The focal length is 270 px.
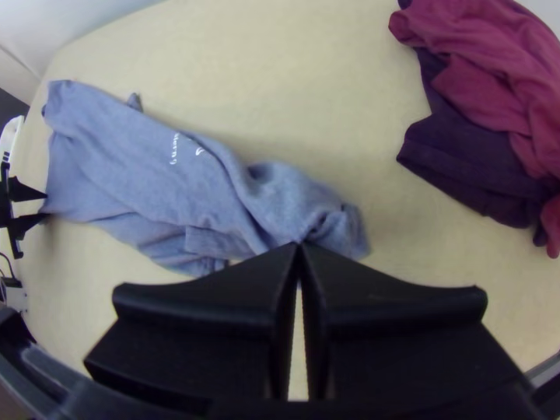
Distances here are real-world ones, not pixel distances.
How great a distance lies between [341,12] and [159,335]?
36.6 cm

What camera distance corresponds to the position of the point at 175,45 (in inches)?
12.99

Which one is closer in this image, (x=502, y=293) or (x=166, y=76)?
(x=502, y=293)

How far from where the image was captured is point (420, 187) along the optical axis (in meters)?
0.22

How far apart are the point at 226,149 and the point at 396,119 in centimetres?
16.4

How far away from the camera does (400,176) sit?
0.22 metres

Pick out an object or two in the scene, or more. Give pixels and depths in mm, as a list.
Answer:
- shirt (161, 172): 262 mm

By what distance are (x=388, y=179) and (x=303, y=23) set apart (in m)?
0.22

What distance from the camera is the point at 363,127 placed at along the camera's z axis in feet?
0.78

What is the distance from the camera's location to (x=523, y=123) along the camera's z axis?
0.476 ft

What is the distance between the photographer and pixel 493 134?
0.556 ft

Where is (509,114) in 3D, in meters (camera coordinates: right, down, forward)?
(0.192, -0.074, 0.152)

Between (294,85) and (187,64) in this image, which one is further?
(187,64)

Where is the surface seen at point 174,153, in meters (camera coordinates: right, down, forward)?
(-0.110, -0.056, 0.259)

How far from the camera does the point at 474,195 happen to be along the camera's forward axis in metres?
0.19

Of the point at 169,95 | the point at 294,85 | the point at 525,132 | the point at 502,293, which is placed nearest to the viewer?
the point at 525,132

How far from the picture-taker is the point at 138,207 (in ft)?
0.86

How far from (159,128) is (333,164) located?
0.651 feet
